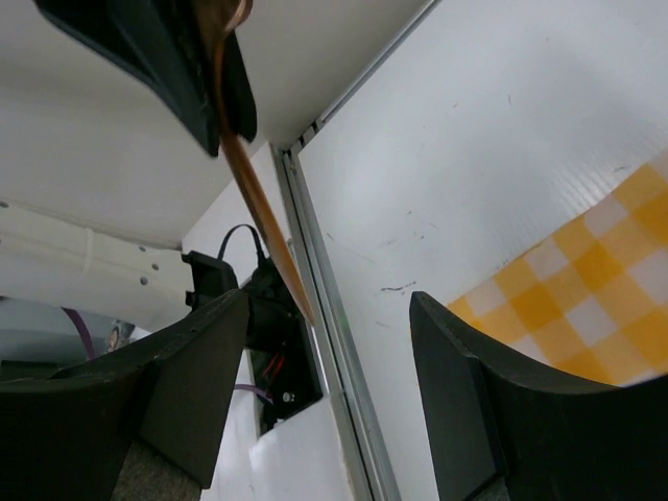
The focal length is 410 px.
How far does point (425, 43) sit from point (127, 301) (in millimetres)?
403

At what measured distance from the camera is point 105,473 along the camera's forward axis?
0.07m

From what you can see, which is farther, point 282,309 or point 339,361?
point 282,309

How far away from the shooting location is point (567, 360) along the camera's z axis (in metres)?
0.27

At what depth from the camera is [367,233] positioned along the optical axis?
0.44 m

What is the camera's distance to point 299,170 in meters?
0.58

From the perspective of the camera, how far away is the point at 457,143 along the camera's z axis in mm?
391

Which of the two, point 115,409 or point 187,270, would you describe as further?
point 187,270

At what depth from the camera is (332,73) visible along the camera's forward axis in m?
0.55

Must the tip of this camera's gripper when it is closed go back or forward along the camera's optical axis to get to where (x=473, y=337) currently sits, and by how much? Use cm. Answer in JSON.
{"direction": "back", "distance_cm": 5.2}

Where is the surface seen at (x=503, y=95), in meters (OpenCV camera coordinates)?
(0.145, -0.137, 0.368)

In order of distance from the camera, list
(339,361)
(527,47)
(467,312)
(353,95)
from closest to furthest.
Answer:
(467,312) < (527,47) < (339,361) < (353,95)

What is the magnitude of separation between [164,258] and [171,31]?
308mm

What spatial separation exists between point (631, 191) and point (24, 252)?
0.40 meters

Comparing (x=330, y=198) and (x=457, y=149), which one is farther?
(x=330, y=198)

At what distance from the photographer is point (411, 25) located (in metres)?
0.49

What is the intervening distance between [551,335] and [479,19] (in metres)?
0.32

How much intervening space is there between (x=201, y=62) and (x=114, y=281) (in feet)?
0.91

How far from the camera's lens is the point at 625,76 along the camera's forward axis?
29.8 cm

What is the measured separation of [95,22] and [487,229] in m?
0.30

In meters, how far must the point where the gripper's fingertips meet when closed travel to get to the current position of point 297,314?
0.33

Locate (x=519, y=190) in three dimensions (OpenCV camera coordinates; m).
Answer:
(0.144, -0.047, 0.334)

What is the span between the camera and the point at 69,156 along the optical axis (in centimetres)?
55.9

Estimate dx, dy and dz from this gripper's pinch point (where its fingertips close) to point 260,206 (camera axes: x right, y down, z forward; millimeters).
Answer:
(-19, -32, -24)

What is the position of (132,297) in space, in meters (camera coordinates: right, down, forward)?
(-0.172, 0.041, 0.332)

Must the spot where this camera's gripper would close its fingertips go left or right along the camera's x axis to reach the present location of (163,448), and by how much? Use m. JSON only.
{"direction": "left", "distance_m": 0.031}

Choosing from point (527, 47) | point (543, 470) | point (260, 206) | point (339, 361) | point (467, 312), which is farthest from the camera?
point (339, 361)
